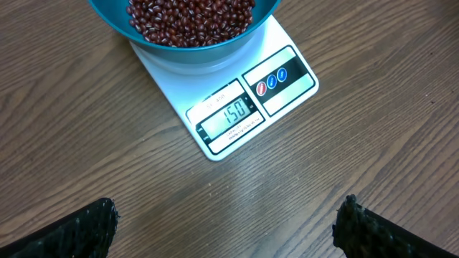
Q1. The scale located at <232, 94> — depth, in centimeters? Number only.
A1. 25

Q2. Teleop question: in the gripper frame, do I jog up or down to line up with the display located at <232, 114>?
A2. down

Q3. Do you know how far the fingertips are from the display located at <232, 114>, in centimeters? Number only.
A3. 16

